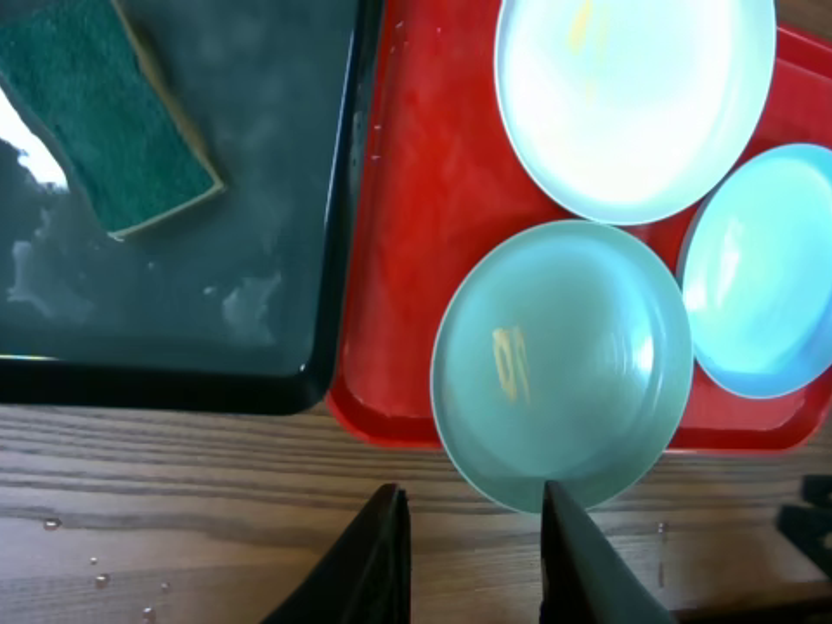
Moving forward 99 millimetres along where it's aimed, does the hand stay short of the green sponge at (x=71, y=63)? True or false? True.
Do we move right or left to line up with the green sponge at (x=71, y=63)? Left.
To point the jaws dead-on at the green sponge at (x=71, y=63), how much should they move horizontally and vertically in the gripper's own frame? 169 millimetres left; 64 millimetres up.
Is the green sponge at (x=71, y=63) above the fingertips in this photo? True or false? True.
